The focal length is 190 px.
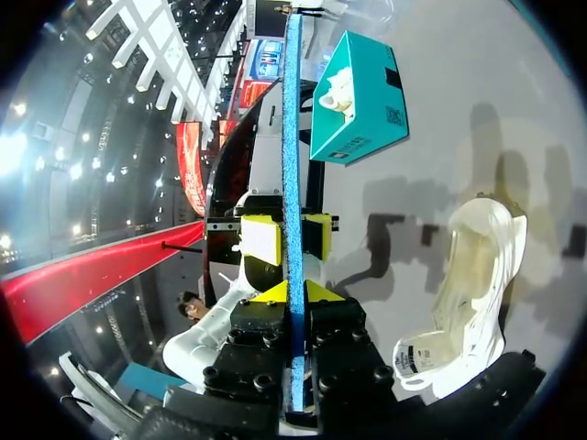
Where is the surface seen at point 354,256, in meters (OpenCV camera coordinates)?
(0.191, 0.145, 0.601)

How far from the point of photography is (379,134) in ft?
1.27

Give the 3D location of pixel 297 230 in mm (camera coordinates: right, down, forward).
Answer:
(1, 8, 82)

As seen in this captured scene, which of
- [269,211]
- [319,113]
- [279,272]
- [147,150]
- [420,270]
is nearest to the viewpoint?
[269,211]

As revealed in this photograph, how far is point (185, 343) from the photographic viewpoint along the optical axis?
1.143 feet

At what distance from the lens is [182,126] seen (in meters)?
5.30

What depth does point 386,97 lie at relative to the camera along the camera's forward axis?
34.2 cm

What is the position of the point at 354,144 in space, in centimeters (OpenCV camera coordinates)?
(15.6, -17.8, 47.7)

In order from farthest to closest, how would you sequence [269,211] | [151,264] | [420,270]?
[151,264], [420,270], [269,211]

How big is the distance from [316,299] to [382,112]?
394 millimetres

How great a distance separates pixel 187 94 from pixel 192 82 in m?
0.57

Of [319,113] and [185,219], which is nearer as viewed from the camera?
[319,113]

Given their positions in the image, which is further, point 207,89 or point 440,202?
point 207,89

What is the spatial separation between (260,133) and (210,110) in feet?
16.24

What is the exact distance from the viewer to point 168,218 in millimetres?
5491

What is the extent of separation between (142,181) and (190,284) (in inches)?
138.43

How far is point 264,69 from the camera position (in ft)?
18.41

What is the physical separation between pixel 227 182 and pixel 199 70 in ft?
20.66

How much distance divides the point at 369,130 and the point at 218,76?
795.8cm

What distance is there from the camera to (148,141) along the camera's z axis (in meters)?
4.27

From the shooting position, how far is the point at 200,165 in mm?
5610

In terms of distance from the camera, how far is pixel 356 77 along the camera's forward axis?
32.7cm

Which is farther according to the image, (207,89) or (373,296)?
(207,89)
